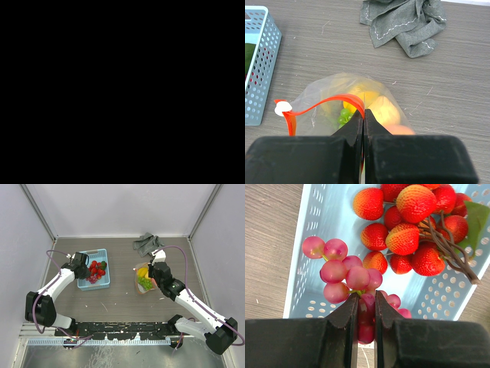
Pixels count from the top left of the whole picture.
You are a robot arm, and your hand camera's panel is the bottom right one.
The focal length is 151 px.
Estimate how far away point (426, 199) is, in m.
0.144
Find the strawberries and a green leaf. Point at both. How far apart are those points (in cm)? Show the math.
Strawberries: at (413, 233), depth ≈ 15.9 cm
Green leaf: at (478, 214), depth ≈ 17.2 cm
Difference across the image ≈ 8.4 cm
Depth difference = 17.2 − 15.9 = 1.3 cm
Straight-line distance = √(difference across the image² + depth difference²) = √(8.4² + 1.3²) = 8.5 cm
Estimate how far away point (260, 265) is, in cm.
20.4
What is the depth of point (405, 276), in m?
0.253
